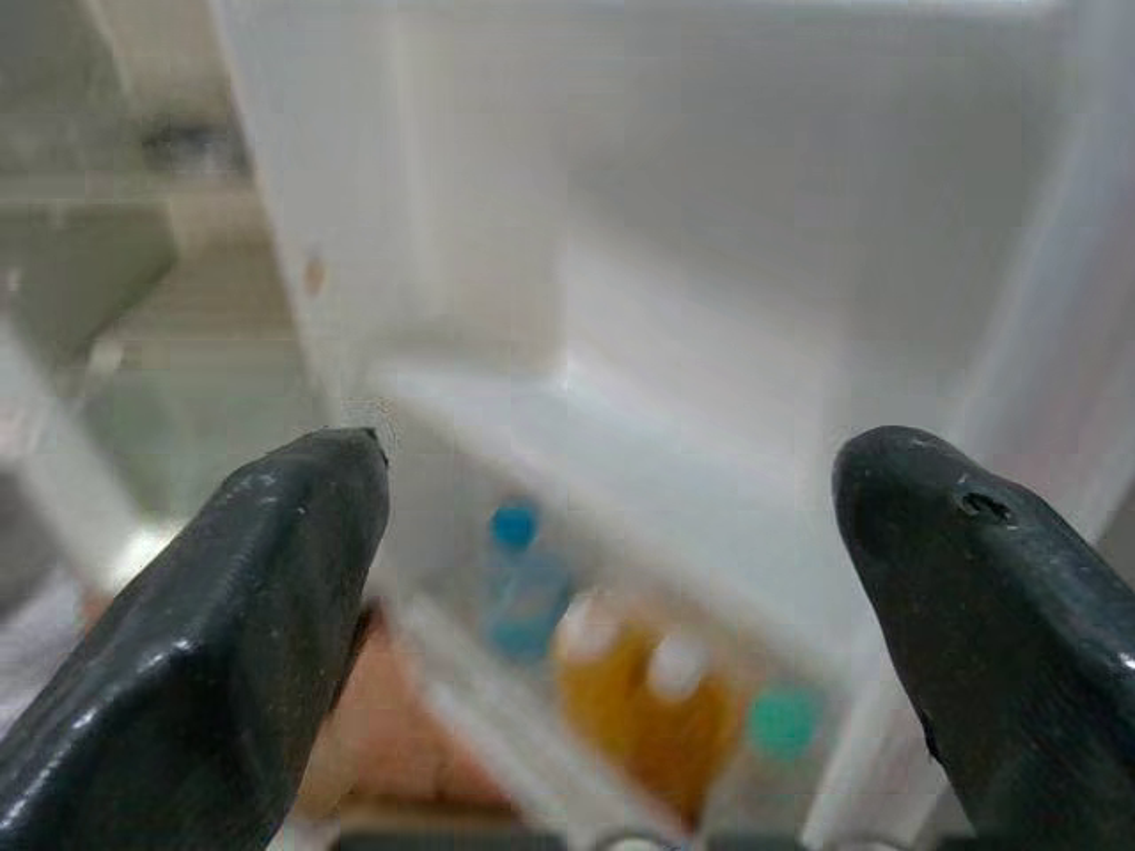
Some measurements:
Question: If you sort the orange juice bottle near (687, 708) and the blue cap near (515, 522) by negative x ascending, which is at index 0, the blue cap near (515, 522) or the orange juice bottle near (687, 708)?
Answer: The orange juice bottle.

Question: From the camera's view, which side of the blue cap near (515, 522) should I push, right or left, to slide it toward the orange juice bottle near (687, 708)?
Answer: Left.

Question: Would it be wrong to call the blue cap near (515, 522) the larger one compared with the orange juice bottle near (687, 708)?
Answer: Yes.

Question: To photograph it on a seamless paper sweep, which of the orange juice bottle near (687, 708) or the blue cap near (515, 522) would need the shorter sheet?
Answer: The blue cap.

